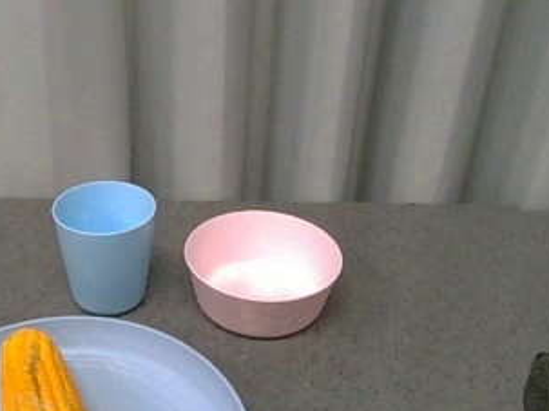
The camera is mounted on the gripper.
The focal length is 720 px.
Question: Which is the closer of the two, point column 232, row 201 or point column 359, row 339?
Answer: point column 359, row 339

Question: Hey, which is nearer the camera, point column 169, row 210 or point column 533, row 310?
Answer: point column 533, row 310

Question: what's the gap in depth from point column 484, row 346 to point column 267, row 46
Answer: 13 cm

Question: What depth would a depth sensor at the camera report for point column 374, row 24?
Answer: 68 cm

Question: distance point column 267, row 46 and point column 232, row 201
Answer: 16 cm

